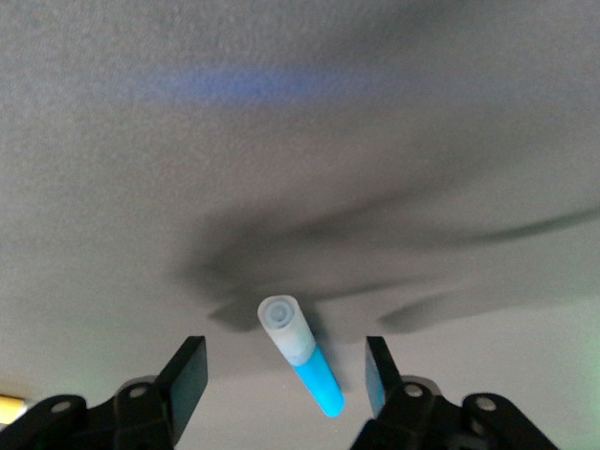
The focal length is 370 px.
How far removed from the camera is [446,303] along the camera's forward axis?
14.3cm

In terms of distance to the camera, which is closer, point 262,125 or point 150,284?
point 262,125

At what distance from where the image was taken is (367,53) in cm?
6.9

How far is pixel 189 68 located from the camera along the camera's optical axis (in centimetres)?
7.2

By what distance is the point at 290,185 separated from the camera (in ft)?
0.314

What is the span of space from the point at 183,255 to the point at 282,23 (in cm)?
7.9

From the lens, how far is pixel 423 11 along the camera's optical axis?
2.49 inches

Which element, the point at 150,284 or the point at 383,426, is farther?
the point at 150,284

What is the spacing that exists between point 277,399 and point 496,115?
227 mm

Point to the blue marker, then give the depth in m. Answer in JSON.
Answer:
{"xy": [300, 351], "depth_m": 0.143}

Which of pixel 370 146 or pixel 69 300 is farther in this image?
pixel 69 300

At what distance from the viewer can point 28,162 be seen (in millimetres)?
90

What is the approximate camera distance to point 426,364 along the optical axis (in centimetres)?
19.5

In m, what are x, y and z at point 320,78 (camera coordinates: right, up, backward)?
(0.004, 0.029, -0.073)

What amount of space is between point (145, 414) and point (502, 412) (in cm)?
9.6

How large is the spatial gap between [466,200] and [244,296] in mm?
85

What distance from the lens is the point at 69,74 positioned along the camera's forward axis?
73mm

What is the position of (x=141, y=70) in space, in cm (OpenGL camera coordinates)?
(-3.1, 3.0, -7.2)
